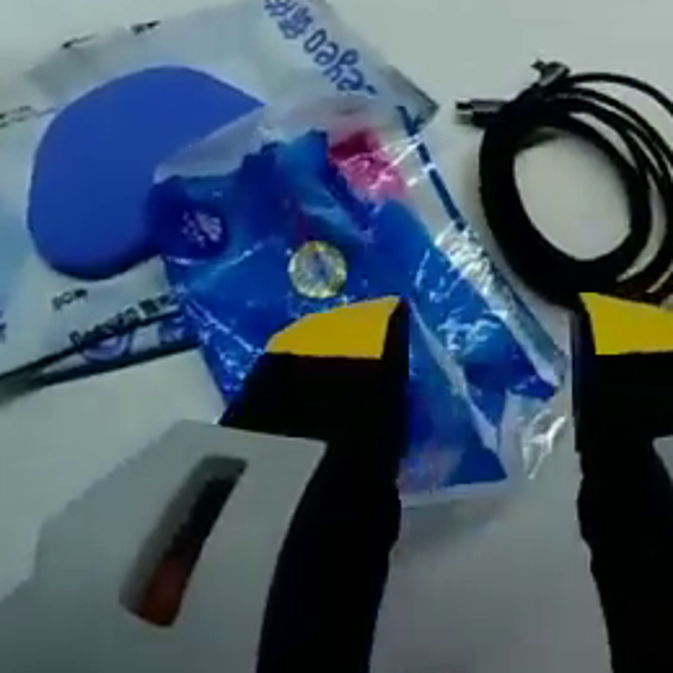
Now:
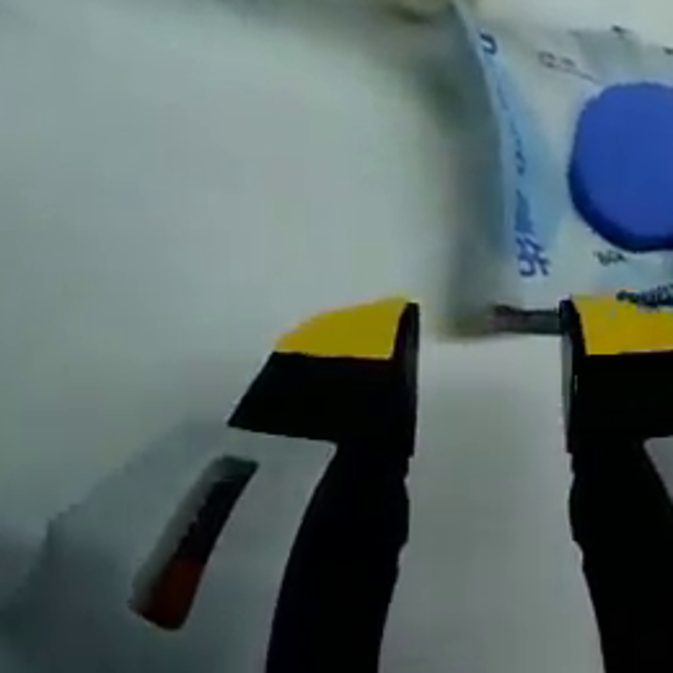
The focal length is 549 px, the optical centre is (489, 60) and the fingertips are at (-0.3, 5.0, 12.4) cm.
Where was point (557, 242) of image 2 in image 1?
[17, 301]
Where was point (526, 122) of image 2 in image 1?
out of view
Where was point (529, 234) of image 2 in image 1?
out of view
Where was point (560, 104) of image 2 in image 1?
[17, 157]
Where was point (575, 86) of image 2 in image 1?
[33, 129]
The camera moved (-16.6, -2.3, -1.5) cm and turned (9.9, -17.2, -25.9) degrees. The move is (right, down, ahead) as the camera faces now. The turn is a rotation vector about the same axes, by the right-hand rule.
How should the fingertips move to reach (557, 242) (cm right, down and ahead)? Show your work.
Same point in image 1: (17, 301)
Lens distortion: too large to triangulate
Estimated depth ~ 17.1 cm
Right of the camera ~ 2.2 cm
Down from the camera ~ 5.9 cm
Offset = (right, down, depth) - fingertips = (2.2, 5.9, 17.1) - (-0.3, 5.0, 12.4) = (2.5, 0.9, 4.7) cm
Between the fingers? no
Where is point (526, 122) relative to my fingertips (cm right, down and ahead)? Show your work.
Same point in image 1: out of view, so can't triangulate
Estimated depth ~ 19.2 cm
Right of the camera = (x - centre x) * depth / focal length = (526 - 489) * 19.2 / 549 = 1.3 cm
Down from the camera = (y - centre y) * depth / focal length = (122 - 60) * 19.2 / 549 = 2.2 cm
Offset = (right, down, depth) - fingertips = (1.3, 2.2, 19.2) - (-0.3, 5.0, 12.4) = (1.6, -2.8, 6.8) cm
Between the fingers? no
